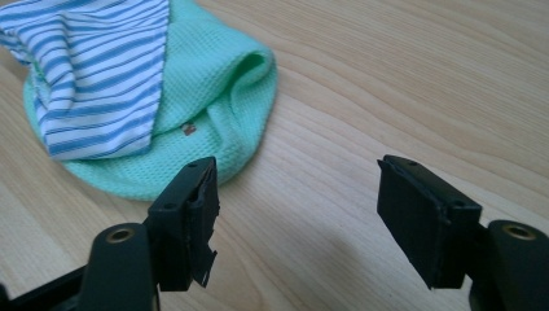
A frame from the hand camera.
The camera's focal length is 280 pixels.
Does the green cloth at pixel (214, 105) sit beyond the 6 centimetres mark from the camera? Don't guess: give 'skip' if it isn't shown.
Yes.
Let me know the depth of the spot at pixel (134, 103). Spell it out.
Fifteen centimetres.
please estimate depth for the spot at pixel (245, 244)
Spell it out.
Twelve centimetres.
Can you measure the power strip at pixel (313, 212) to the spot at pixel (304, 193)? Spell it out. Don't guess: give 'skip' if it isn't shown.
skip
